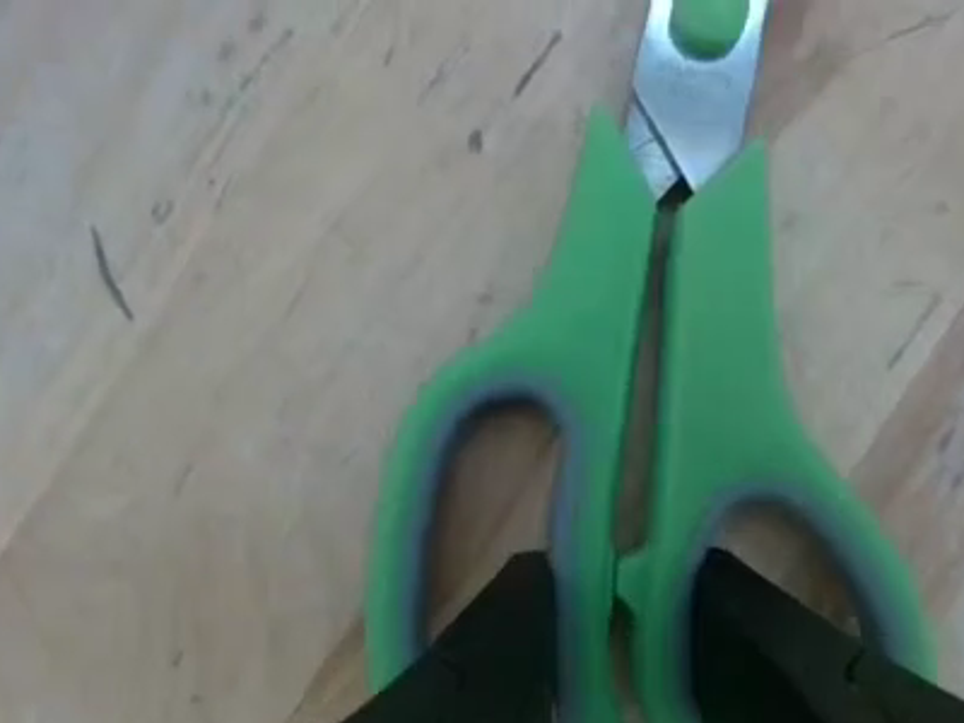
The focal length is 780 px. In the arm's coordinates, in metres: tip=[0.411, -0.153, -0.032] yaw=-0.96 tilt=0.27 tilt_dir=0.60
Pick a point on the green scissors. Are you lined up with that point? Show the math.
Green scissors: pixel (738, 456)
Where the gripper would land: (611, 579)
Offset right in the image ≈ 0.015 m
Offset up in the image ≈ 0.018 m
Image right, in the arm's axes = (cos(yaw), sin(yaw)) = (cos(-0.96), sin(-0.96)) = (0.574, -0.819)
Image up, in the arm's axes = (-sin(yaw), cos(yaw)) = (0.819, 0.574)
Move = offset right * image right + offset up * image up = 0.015 * (0.574, -0.819) + 0.018 * (0.819, 0.574) = (0.023, -0.002) m
Goal = tip + move = (0.411, -0.153) + (0.023, -0.002) = (0.434, -0.155) m
Length of the move = sqrt(0.023^2 + (-0.002)^2) = 0.023 m
Lined up (within 0.02 m)? 0.023 >= 0.02, so no
